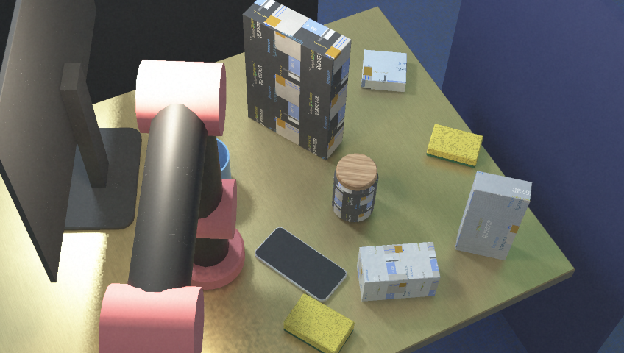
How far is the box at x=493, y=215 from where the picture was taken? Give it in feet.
4.6 ft

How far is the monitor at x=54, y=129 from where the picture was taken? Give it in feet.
4.3 ft

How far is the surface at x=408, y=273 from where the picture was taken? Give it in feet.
4.7 ft

